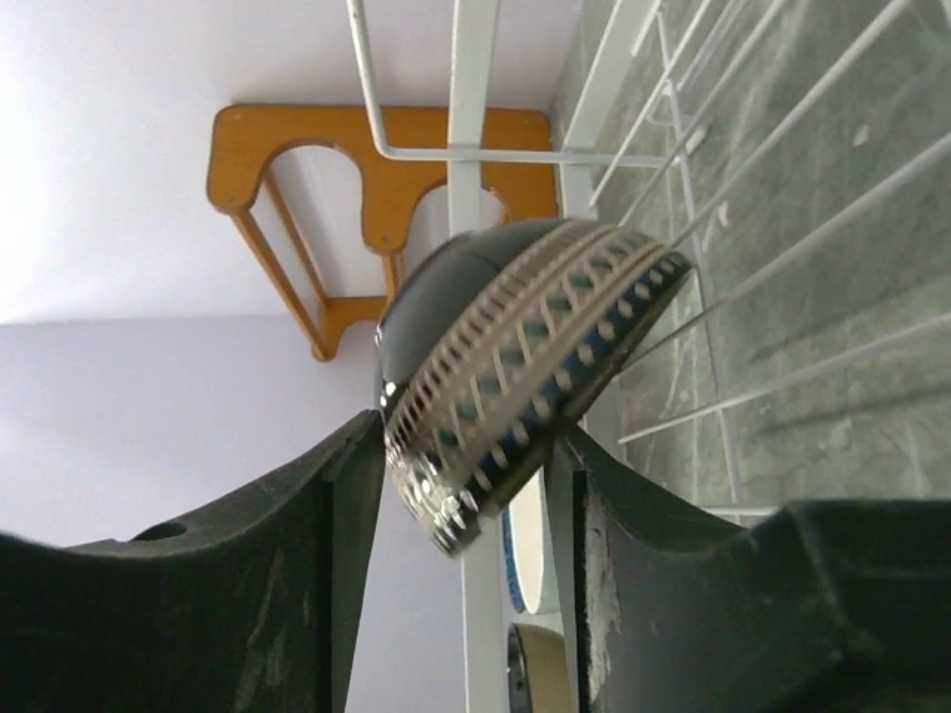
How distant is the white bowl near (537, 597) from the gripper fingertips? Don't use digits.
twenty centimetres

